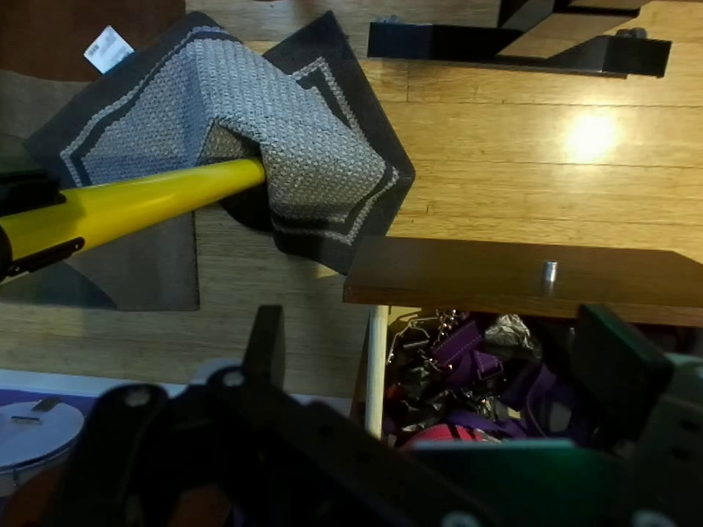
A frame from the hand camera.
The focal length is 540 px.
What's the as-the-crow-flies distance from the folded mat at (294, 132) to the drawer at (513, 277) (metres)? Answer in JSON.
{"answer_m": 0.78}

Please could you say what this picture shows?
It shows a robot or hand-held gripper's view of an open drawer full of straps and metal pieces, beside a crumpled grey mat on a wooden floor.

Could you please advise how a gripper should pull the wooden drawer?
Grasp the small metal knob on the drawer's front panel and pull it gently and straight outward.

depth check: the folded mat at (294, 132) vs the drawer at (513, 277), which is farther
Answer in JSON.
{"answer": "folded mat"}

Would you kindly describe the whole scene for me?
The view looks down on a light wooden floor with a rumpled grey patterned mat and a yellow pole-like object reaching over it. Below and to the right, an open wooden drawer holds a jumble of purple straps, metal chain and other items. Dark, blurry gripper parts fill much of the foreground.

